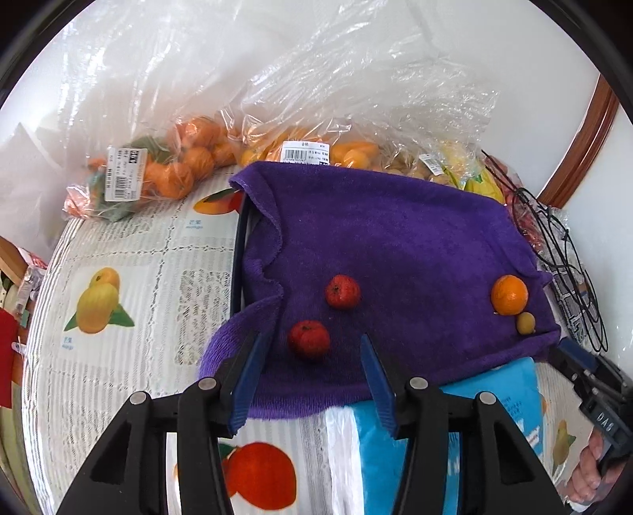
<question>Could you check if the orange at (508,296) is to the left or right of the small red fruit at (343,290) in this image?</question>
<answer>right</answer>
<question>is the small red fruit at (343,290) more than 1 cm across</question>
<answer>yes</answer>
<question>Centring the purple towel at (425,251) horizontally in the frame: does it need to travel right or left?</question>
<answer>left</answer>
